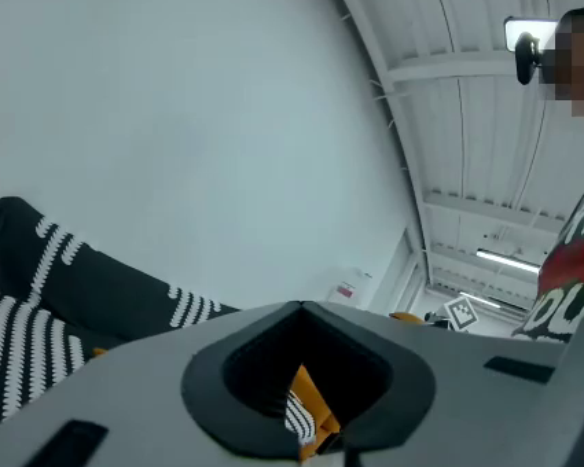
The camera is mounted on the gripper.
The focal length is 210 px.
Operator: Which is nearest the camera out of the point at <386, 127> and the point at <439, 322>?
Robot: The point at <439, 322>.
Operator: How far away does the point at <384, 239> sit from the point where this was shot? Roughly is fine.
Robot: 1992 mm.
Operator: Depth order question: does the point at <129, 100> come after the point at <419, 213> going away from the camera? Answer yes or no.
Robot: No.
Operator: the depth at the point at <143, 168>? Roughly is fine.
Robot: 627 mm.
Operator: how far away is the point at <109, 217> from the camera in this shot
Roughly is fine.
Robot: 601 mm.
